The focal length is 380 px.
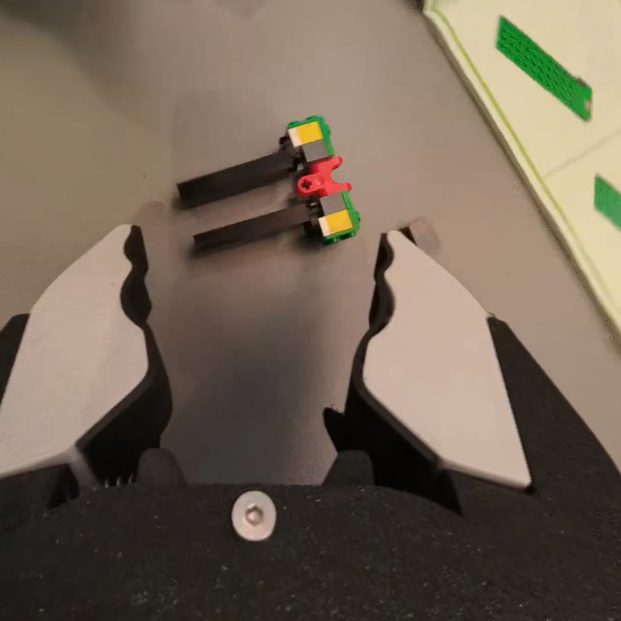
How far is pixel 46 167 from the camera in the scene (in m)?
0.14

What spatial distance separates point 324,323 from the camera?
177 mm

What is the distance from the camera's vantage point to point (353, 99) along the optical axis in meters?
0.17

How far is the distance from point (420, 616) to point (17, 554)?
47mm

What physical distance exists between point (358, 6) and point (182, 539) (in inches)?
8.78

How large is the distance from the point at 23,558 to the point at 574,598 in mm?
67

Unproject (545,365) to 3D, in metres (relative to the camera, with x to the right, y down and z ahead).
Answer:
(0.110, 0.022, 0.206)

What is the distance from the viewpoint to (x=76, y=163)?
144 millimetres

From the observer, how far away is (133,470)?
7.4cm

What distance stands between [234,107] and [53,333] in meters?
0.13

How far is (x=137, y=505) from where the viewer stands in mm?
52

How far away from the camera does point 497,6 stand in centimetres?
18.9

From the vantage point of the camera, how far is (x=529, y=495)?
0.07 m

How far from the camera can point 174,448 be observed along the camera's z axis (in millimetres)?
163

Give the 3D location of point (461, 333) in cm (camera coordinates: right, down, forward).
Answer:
(3.2, 0.4, 9.0)

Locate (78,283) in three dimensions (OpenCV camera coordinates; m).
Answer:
(-0.060, -0.007, 0.088)
